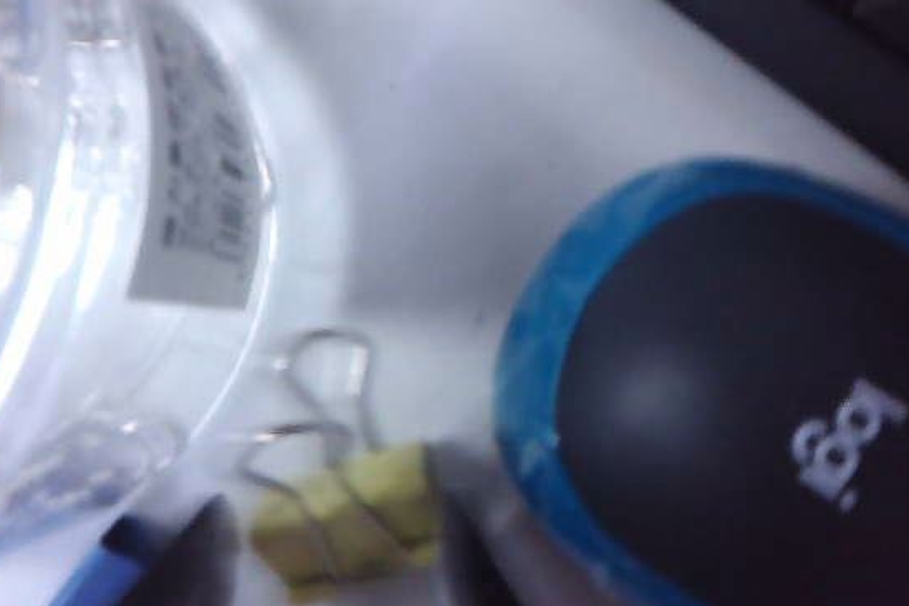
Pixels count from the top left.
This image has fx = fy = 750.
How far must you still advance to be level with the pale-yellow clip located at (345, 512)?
About 8 millimetres.

